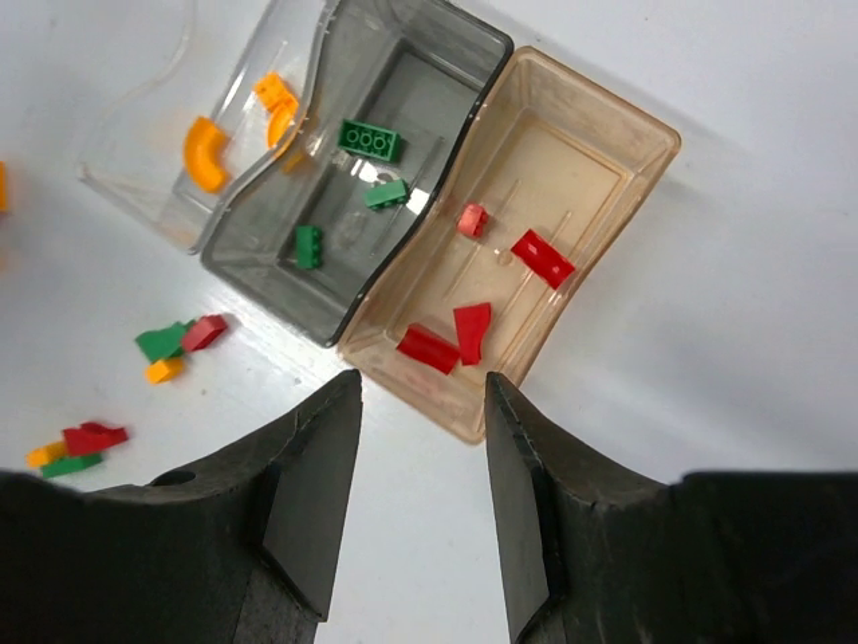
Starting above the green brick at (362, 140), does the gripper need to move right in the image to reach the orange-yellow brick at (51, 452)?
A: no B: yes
A
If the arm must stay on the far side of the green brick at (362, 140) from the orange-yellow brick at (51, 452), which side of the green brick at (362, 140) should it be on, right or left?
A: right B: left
A
